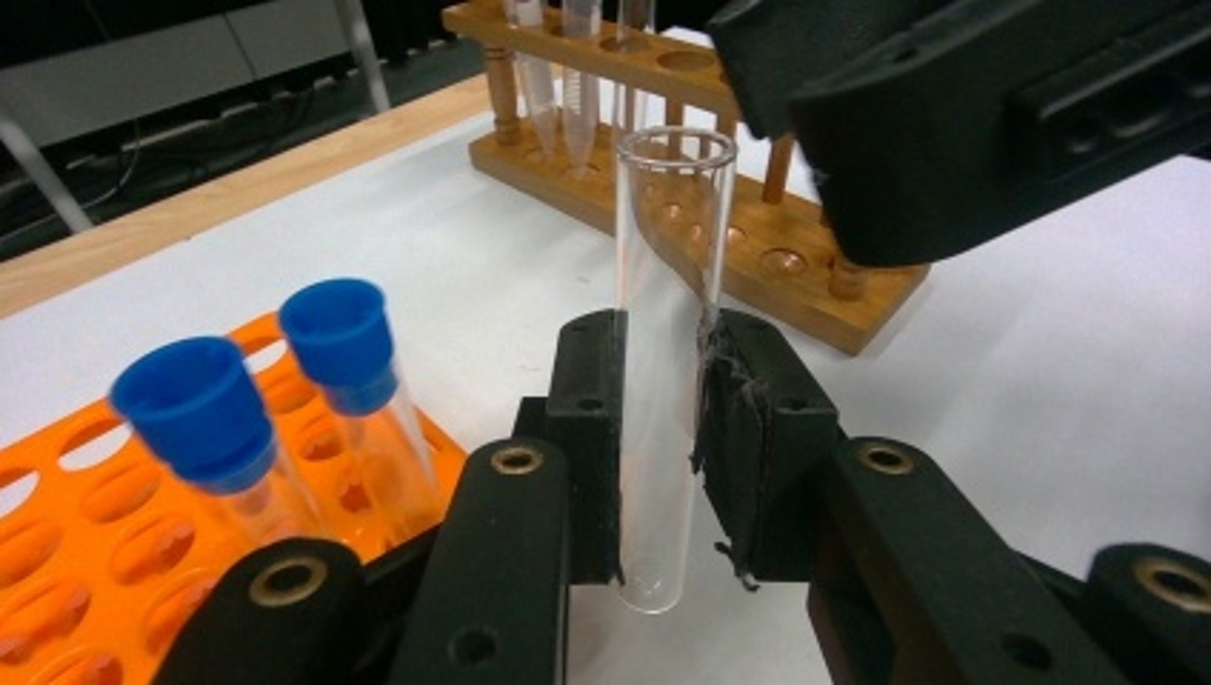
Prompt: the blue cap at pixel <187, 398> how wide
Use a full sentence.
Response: The blue cap at pixel <187, 398> is approximately 1.5 cm in width.

